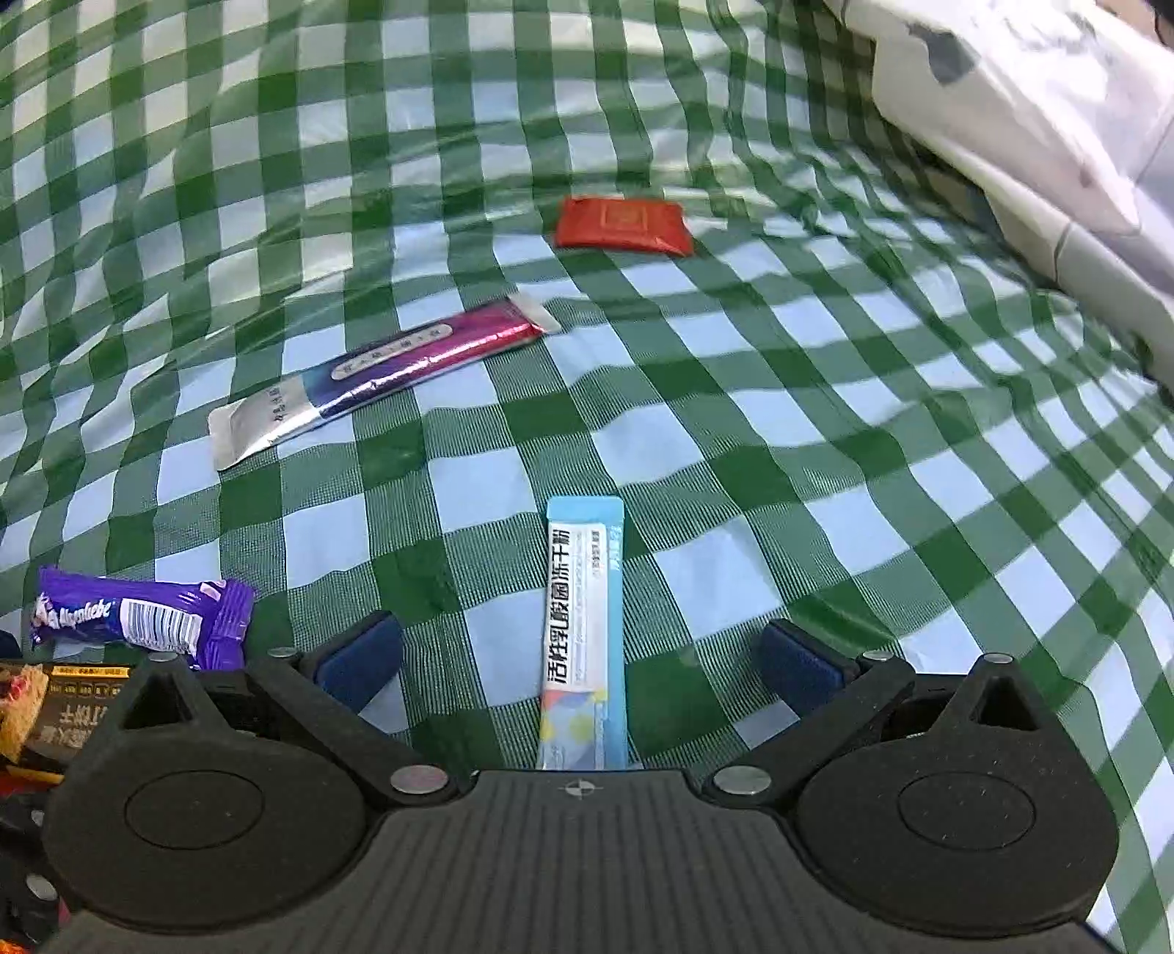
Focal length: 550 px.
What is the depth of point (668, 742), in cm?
12.4
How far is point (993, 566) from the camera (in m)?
0.156
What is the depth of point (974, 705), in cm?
6.3
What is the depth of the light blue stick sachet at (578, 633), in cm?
14.8
